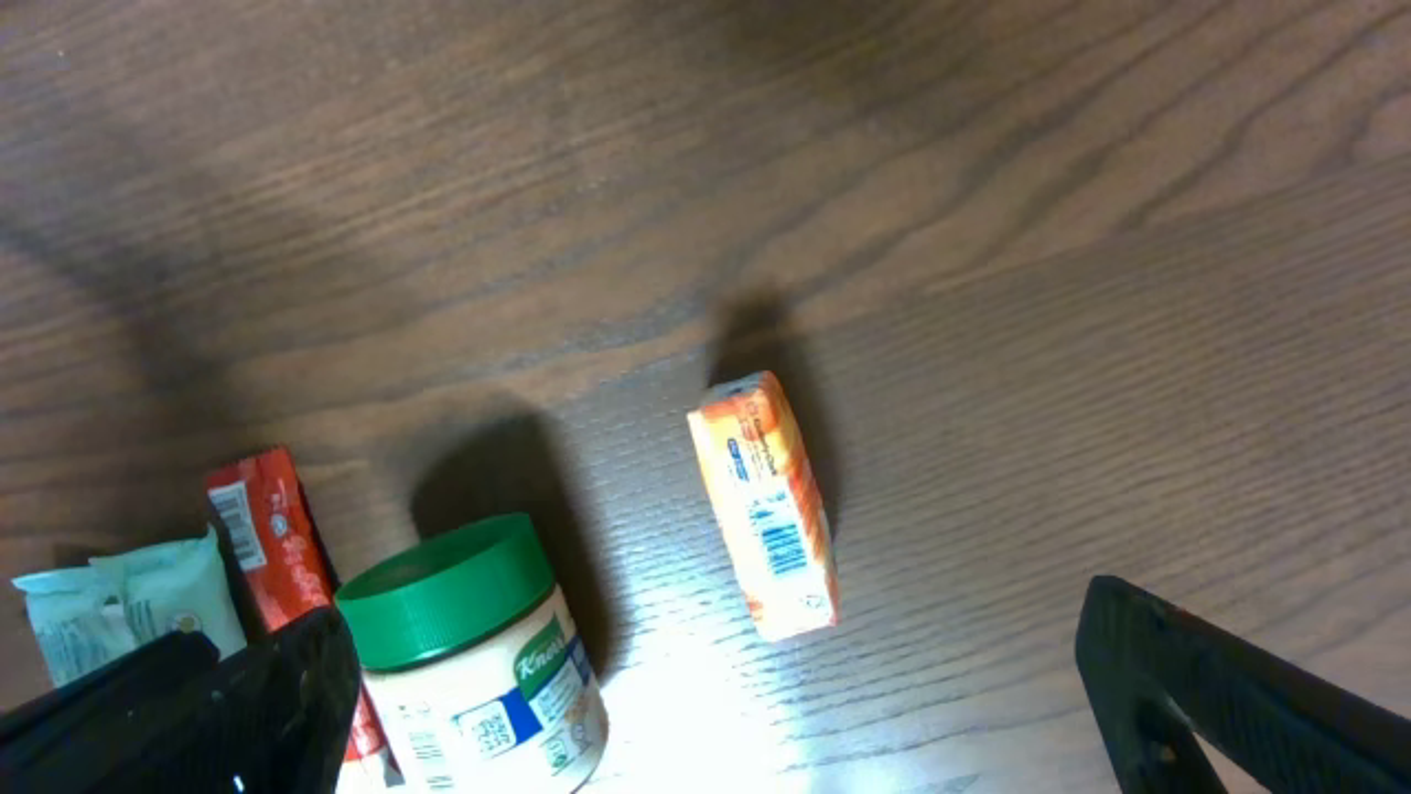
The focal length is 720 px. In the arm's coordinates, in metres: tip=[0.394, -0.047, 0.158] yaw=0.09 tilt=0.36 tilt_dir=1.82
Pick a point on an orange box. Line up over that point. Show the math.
Orange box: pixel (752, 455)
Going straight down, the gripper lands at: (724, 485)
Offset right in the picture ≈ 0.008 m
Offset up in the picture ≈ 0.009 m
Picture right, in the arm's axes = (cos(yaw), sin(yaw)) = (cos(0.09), sin(0.09)) = (0.996, 0.090)
Picture up, in the arm's axes = (-sin(yaw), cos(yaw)) = (-0.090, 0.996)
Move = offset right · picture right + offset up · picture up = 0.008 · (0.996, 0.090) + 0.009 · (-0.090, 0.996) = (0.007, 0.010) m
New position = tip + move = (0.394, -0.047) + (0.007, 0.010) = (0.401, -0.037) m
Length of the move = √(0.007² + 0.010²) = 0.012 m
Lined up to begin with (within 0.02 m)? 0.012 < 0.02, so yes
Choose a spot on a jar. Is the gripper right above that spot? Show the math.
Jar: pixel (477, 673)
Going straight down, the gripper lands at: (724, 485)
Offset right in the picture ≈ -0.071 m
Offset up in the picture ≈ -0.056 m
Picture right, in the arm's axes = (cos(yaw), sin(yaw)) = (cos(0.09), sin(0.09)) = (0.996, 0.090)
Picture up, in the arm's axes = (-sin(yaw), cos(yaw)) = (-0.090, 0.996)
Move = offset right · picture right + offset up · picture up = -0.071 · (0.996, 0.090) + (-0.056) · (-0.090, 0.996) = (-0.066, -0.062) m
New position = tip + move = (0.394, -0.047) + (-0.066, -0.062) = (0.328, -0.109) m
Length of the move = √((-0.066)² + (-0.062)²) = 0.091 m
Lined up (within 0.02 m)? 0.091 ≥ 0.02, so no
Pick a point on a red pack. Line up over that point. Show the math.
Red pack: pixel (256, 497)
Going straight down, the gripper lands at: (724, 485)
Offset right in the picture ≈ -0.176 m
Offset up in the picture ≈ -0.017 m
Picture right, in the arm's axes = (cos(yaw), sin(yaw)) = (cos(0.09), sin(0.09)) = (0.996, 0.090)
Picture up, in the arm's axes = (-sin(yaw), cos(yaw)) = (-0.090, 0.996)
Move = offset right · picture right + offset up · picture up = -0.176 · (0.996, 0.090) + (-0.017) · (-0.090, 0.996) = (-0.174, -0.033) m
New position = tip + move = (0.394, -0.047) + (-0.174, -0.033) = (0.220, -0.080) m
Length of the move = √((-0.174)² + (-0.033)²) = 0.177 m
Lined up to begin with (within 0.02 m)? 0.177 ≥ 0.02, so no
